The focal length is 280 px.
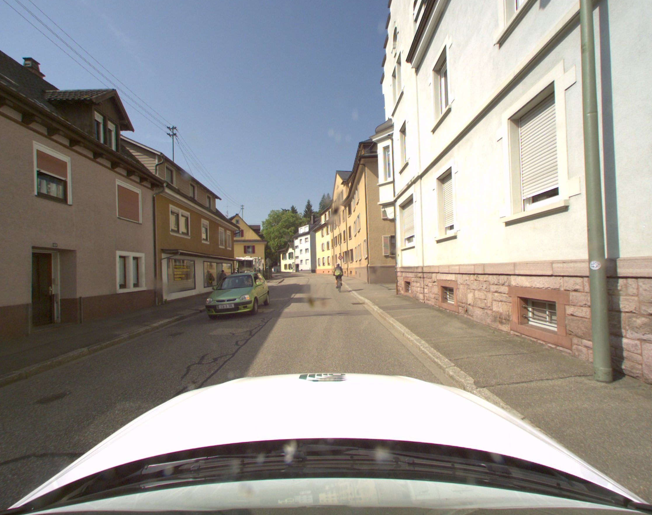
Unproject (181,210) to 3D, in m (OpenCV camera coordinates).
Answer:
(-7.89, -2.49, 15.24)

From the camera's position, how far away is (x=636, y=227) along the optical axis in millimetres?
3181

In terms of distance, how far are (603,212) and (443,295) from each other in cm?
514

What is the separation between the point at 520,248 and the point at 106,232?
1179cm

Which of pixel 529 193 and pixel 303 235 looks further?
pixel 303 235

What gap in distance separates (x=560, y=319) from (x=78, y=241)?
11686 mm

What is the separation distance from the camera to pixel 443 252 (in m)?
8.29

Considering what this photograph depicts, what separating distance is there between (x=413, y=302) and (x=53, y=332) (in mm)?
10768

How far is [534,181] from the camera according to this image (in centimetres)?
493

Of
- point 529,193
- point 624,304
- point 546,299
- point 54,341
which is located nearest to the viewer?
point 624,304

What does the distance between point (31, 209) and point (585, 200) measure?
11.0 meters

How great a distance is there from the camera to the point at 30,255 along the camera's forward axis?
6.88 meters

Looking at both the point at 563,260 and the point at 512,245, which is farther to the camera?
the point at 512,245

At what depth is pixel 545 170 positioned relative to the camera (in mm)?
4721

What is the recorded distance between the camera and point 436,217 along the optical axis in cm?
871

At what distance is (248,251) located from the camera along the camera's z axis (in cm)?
4698

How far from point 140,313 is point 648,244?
42.1ft

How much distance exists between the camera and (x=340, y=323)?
7589 millimetres

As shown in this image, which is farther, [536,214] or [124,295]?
[124,295]

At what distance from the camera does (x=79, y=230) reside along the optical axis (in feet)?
27.5

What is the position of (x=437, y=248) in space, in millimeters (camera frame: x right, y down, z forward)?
(3353, -247, 8691)

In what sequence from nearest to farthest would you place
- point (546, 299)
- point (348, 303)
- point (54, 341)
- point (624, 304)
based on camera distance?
point (624, 304), point (546, 299), point (54, 341), point (348, 303)

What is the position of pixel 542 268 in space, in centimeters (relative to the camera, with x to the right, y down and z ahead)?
(330, 18, 444)
